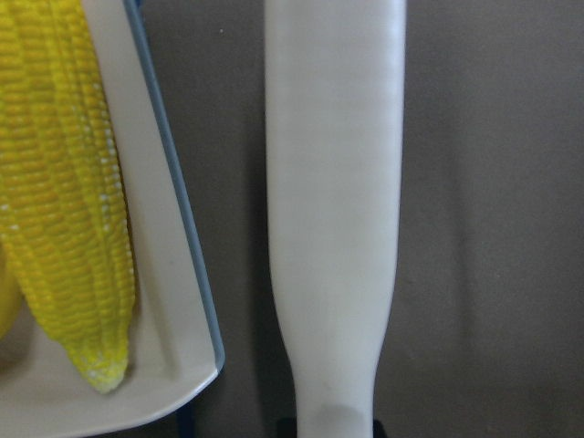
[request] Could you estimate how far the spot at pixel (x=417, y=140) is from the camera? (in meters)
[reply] It's 0.215 meters away.
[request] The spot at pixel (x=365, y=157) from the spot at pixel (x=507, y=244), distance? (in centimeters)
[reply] ~14.9 centimeters
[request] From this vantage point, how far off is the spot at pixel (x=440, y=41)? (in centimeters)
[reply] It's 20.9 centimeters away.
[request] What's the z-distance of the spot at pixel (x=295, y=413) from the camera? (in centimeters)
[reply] That's 24.2 centimeters.
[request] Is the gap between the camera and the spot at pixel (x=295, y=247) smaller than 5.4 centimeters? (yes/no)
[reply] no
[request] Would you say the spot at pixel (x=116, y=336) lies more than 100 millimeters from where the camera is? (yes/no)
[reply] yes
